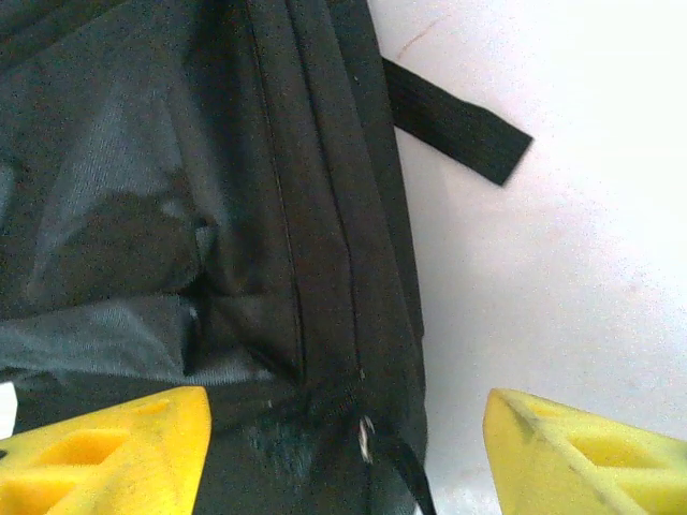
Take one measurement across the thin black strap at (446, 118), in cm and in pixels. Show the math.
True span ≈ 2.4 cm
Opposite edges: (431, 145), (458, 99)
Apparent span = √((458 - 431)² + (145 - 99)²) = 53 px
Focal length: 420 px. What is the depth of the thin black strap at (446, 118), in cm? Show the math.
Depth = focal length · true span / apparent span = 420 · 2.4 / 53 = 19.0 cm
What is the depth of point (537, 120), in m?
0.188
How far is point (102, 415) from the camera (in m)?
0.076
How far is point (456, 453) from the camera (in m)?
0.210
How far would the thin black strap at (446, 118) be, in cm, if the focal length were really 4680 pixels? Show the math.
Depth = focal length · true span / apparent span = 4680 · 2.4 / 53 = 211.9 cm
